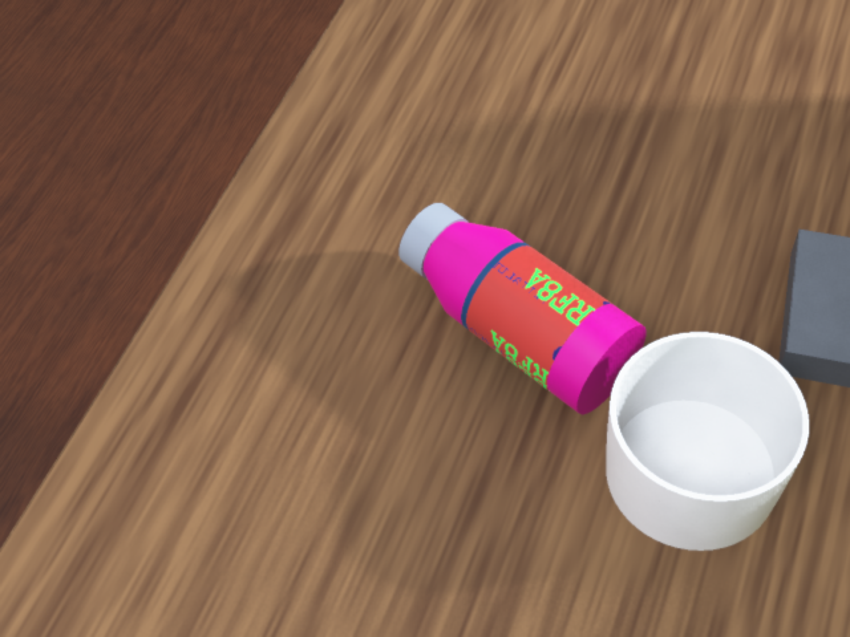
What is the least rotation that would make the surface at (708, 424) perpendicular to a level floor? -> 90 deg
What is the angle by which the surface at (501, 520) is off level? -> 0 deg
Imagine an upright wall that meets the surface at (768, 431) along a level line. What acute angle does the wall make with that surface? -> 4 deg
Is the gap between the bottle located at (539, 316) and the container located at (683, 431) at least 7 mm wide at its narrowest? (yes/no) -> yes
